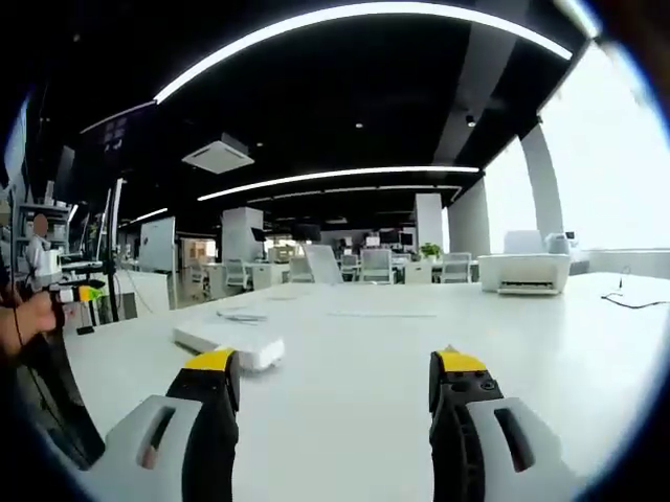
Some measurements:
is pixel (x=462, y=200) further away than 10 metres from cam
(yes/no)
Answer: No
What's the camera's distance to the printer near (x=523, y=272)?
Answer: 0.62 metres.
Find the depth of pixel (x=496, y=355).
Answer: Maybe 0.25 metres.
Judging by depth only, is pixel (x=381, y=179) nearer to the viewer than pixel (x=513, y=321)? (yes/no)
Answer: No
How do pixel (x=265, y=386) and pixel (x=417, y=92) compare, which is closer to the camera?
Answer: Pixel (x=265, y=386), I think.
